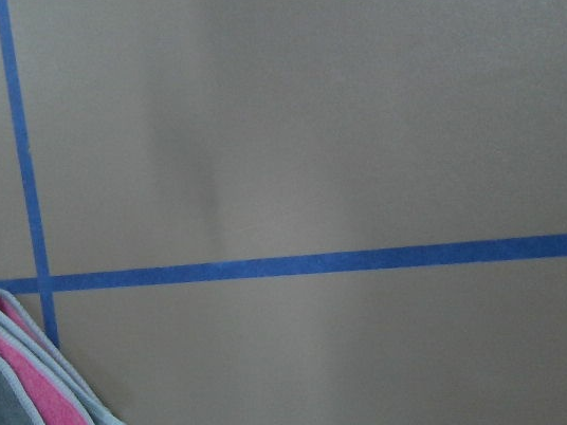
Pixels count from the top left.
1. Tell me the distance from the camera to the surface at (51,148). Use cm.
30.4 cm or so.
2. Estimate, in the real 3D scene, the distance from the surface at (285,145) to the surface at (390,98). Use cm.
I get 5.8 cm.
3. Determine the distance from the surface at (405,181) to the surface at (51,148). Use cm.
Straight line: 21.6 cm.
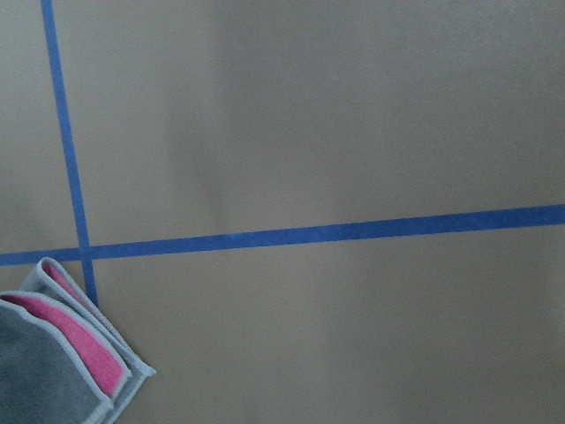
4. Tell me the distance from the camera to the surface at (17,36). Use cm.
31.6 cm or so.
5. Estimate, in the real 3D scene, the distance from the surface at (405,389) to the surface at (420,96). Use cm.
I get 16.9 cm.
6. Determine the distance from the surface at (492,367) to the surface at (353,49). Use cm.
Straight line: 19.4 cm.
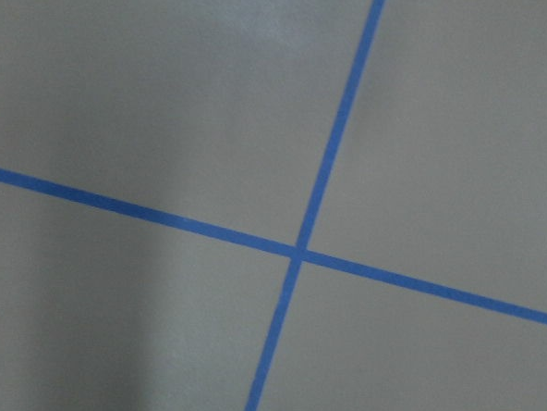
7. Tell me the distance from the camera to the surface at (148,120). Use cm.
32.7 cm or so.
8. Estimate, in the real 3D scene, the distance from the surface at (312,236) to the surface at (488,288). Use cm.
I get 16.8 cm.
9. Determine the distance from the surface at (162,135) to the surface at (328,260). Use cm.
Straight line: 16.8 cm.
